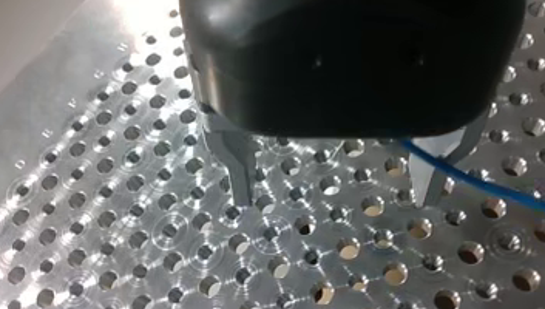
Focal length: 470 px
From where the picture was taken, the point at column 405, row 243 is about 17.2cm away.
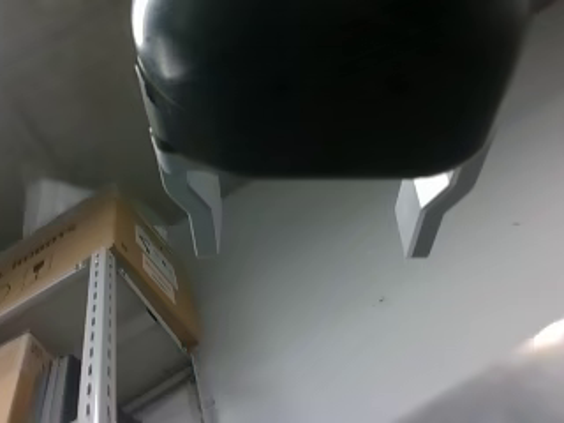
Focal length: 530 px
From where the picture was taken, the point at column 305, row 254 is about 167.1cm away.
